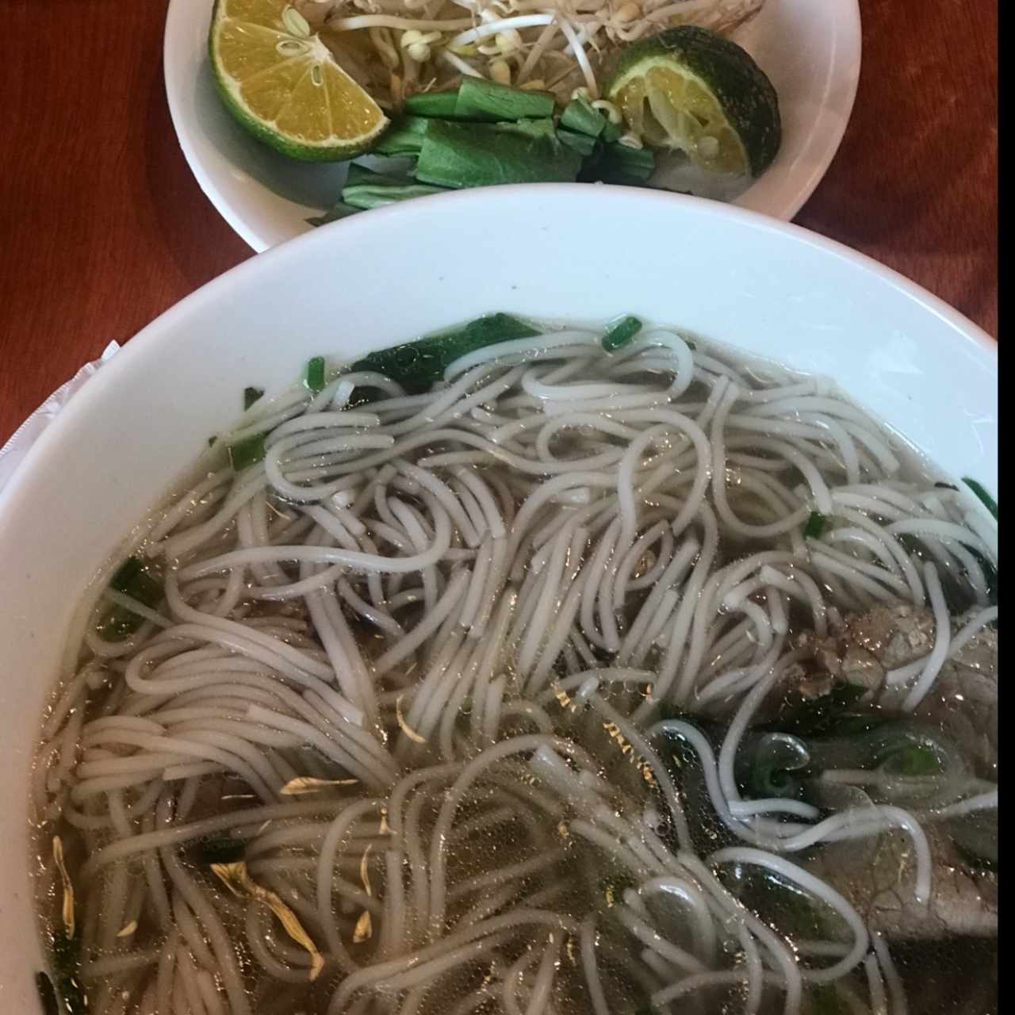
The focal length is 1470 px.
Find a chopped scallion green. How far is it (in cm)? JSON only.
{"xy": [624, 165], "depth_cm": 38.8}
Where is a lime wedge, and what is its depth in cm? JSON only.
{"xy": [699, 101], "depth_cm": 37.0}
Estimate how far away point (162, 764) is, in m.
0.322
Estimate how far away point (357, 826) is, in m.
0.325
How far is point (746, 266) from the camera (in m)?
0.325
